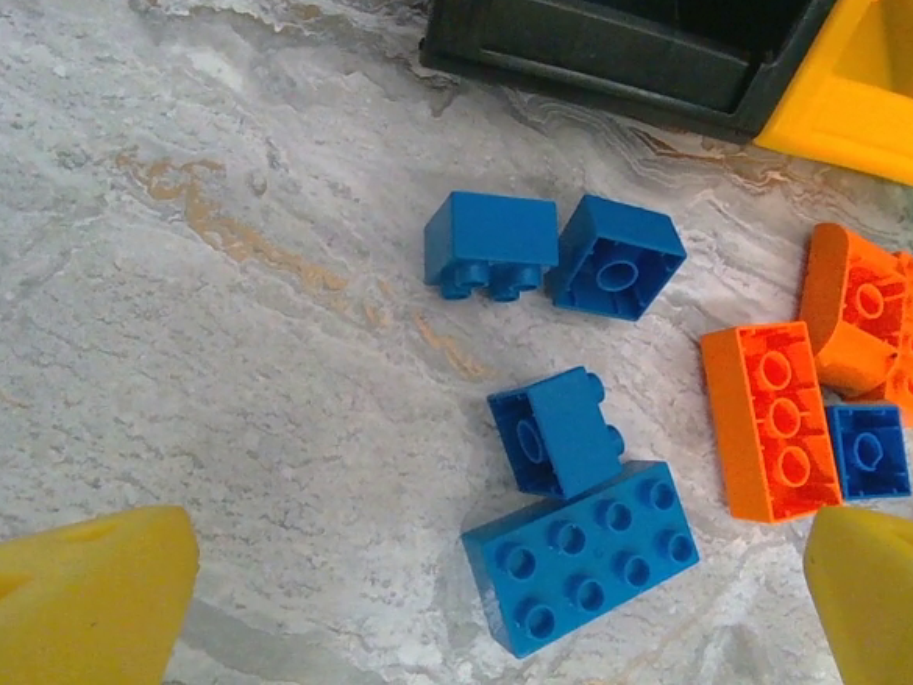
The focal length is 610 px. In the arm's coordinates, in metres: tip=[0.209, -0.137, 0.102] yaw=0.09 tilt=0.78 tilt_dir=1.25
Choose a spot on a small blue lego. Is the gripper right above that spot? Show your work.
Small blue lego: at (554, 433)
Going straight down, the gripper lands at: (384, 508)
Error right in the picture ≈ 0.038 m
Error up in the picture ≈ 0.021 m
Picture right, in the arm's axes = (cos(yaw), sin(yaw)) = (cos(0.09), sin(0.09)) = (0.996, 0.090)
Picture up, in the arm's axes = (-sin(yaw), cos(yaw)) = (-0.090, 0.996)
Move = error right · picture right + error up · picture up = 0.038 · (0.996, 0.090) + 0.021 · (-0.090, 0.996) = (0.036, 0.024) m
Target = tip + move = (0.209, -0.137) + (0.036, 0.024) = (0.245, -0.113) m
Length of the move = √(0.036² + 0.024²) = 0.043 m
Lined up (within 0.02 m)? 0.043 ≥ 0.02, so no
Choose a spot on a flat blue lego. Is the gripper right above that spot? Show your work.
Flat blue lego: at (578, 556)
Going straight down, the gripper lands at: (384, 508)
Error right in the picture ≈ 0.052 m
Error up in the picture ≈ -0.013 m
Picture right, in the arm's axes = (cos(yaw), sin(yaw)) = (cos(0.09), sin(0.09)) = (0.996, 0.090)
Picture up, in the arm's axes = (-sin(yaw), cos(yaw)) = (-0.090, 0.996)
Move = error right · picture right + error up · picture up = 0.052 · (0.996, 0.090) + (-0.013) · (-0.090, 0.996) = (0.053, -0.008) m
Target = tip + move = (0.209, -0.137) + (0.053, -0.008) = (0.262, -0.145) m
Length of the move = √(0.053² + (-0.008)²) = 0.054 m
Lined up (within 0.02 m)? 0.054 ≥ 0.02, so no
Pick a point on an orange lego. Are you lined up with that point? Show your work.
Orange lego: at (773, 420)
Going straight down, the gripper lands at: (384, 508)
Error right in the picture ≈ 0.123 m
Error up in the picture ≈ 0.026 m
Picture right, in the arm's axes = (cos(yaw), sin(yaw)) = (cos(0.09), sin(0.09)) = (0.996, 0.090)
Picture up, in the arm's axes = (-sin(yaw), cos(yaw)) = (-0.090, 0.996)
Move = error right · picture right + error up · picture up = 0.123 · (0.996, 0.090) + 0.026 · (-0.090, 0.996) = (0.120, 0.037) m
Target = tip + move = (0.209, -0.137) + (0.120, 0.037) = (0.329, -0.100) m
Length of the move = √(0.120² + 0.037²) = 0.126 m
Lined up (within 0.02 m)? 0.126 ≥ 0.02, so no
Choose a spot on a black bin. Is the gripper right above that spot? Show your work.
Black bin: at (609, 46)
Going straight down, the gripper lands at: (384, 508)
Error right in the picture ≈ 0.054 m
Error up in the picture ≈ 0.136 m
Picture right, in the arm's axes = (cos(yaw), sin(yaw)) = (cos(0.09), sin(0.09)) = (0.996, 0.090)
Picture up, in the arm's axes = (-sin(yaw), cos(yaw)) = (-0.090, 0.996)
Move = error right · picture right + error up · picture up = 0.054 · (0.996, 0.090) + 0.136 · (-0.090, 0.996) = (0.042, 0.140) m
Target = tip + move = (0.209, -0.137) + (0.042, 0.140) = (0.251, 0.003) m
Length of the move = √(0.042² + 0.140²) = 0.146 m
Lined up (within 0.02 m)? 0.146 ≥ 0.02, so no
